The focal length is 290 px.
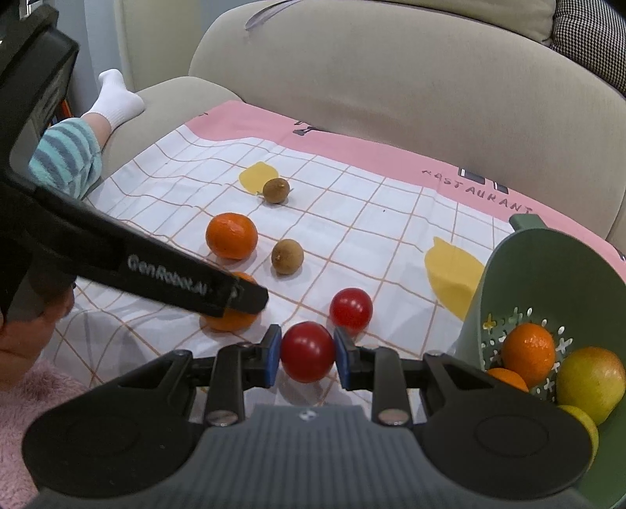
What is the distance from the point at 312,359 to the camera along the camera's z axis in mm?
129

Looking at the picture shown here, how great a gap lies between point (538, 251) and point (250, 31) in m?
0.637

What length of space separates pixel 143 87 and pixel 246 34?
58.29 inches

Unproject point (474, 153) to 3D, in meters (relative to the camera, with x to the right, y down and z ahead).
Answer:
(0.256, -0.170, 0.377)

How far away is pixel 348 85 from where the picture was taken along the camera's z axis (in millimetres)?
431

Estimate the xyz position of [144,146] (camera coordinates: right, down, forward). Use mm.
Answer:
(-267, -191, 398)

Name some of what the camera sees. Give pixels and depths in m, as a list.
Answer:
- green colander basket [548, 282]: 0.177 m
- backrest [391, 78]: 0.393 m
- white sock [117, 98]: 0.386 m
- red tomato [307, 352]: 0.129 m

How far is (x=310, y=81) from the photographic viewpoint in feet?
1.501

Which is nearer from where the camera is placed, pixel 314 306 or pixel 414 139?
pixel 314 306

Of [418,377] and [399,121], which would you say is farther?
[399,121]

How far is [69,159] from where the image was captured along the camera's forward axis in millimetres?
245

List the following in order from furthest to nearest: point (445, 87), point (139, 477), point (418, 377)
1. point (445, 87)
2. point (418, 377)
3. point (139, 477)

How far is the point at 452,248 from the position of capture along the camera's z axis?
0.841ft

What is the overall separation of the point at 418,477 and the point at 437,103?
0.478 meters

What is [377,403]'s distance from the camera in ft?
0.205

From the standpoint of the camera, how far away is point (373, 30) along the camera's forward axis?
0.373 m

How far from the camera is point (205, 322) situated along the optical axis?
20.1cm

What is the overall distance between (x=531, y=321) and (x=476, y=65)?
38.4cm
